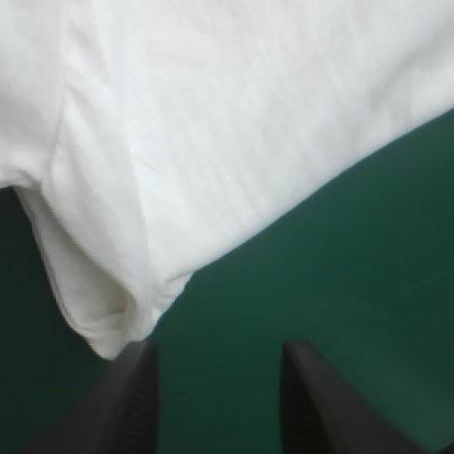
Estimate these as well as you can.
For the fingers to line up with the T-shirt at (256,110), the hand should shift 1.2 cm to the right.
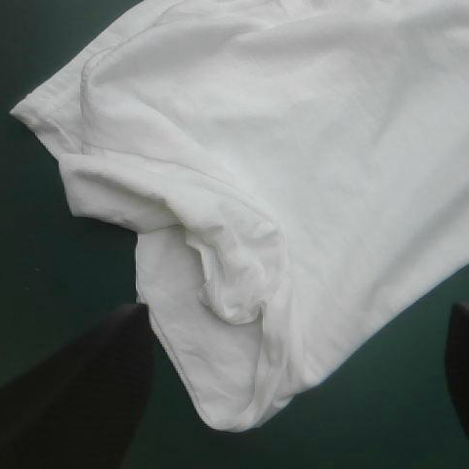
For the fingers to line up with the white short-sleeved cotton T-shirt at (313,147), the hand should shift 1.1 cm to the right.
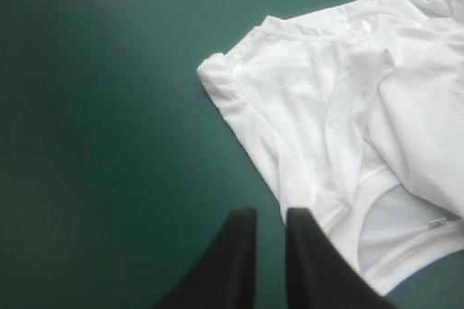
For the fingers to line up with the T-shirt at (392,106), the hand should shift 12.0 cm to the right.
